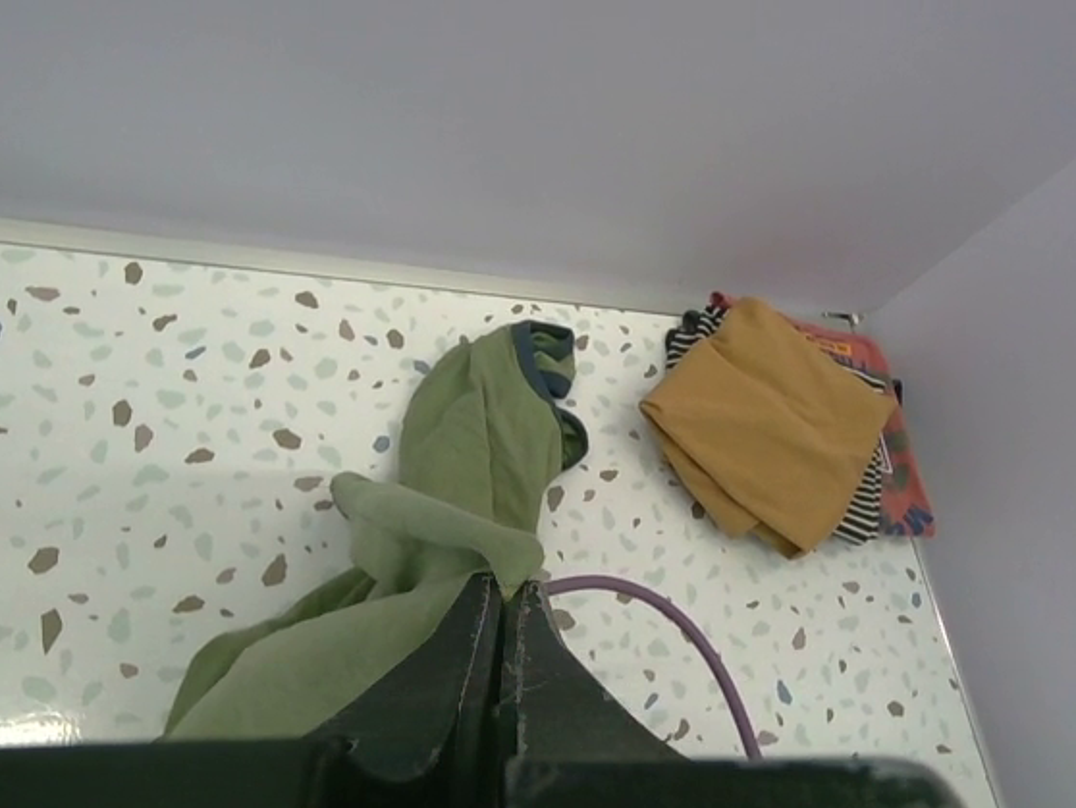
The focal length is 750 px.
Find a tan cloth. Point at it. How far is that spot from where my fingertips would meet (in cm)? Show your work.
Where the fingertips would meet: pixel (506, 593), depth ≈ 14.8 cm
Tan cloth: pixel (770, 429), depth ≈ 65.2 cm
Ahead = object depth - fingertip depth = 65.2 - 14.8 = 50.4 cm
Right of the fingertips ≈ 20.1 cm
Down from the fingertips ≈ -5.9 cm
Distance = sqrt(ahead^2 + right^2 + down^2) = sqrt(50.4^2 + 20.1^2 + (-5.9)^2) = 54.6 cm
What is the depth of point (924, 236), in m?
0.760
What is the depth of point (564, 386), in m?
0.650
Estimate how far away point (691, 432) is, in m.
0.638
